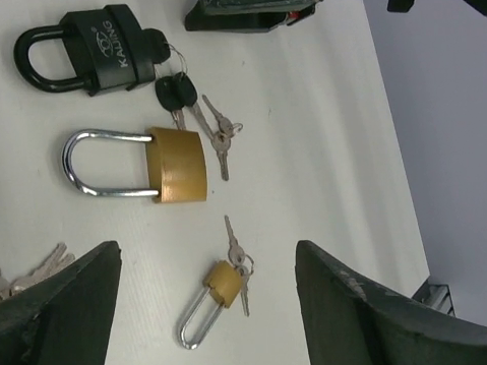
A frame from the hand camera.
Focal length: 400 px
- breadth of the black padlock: 0.052 m
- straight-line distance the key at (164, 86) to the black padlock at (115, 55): 0.061 m
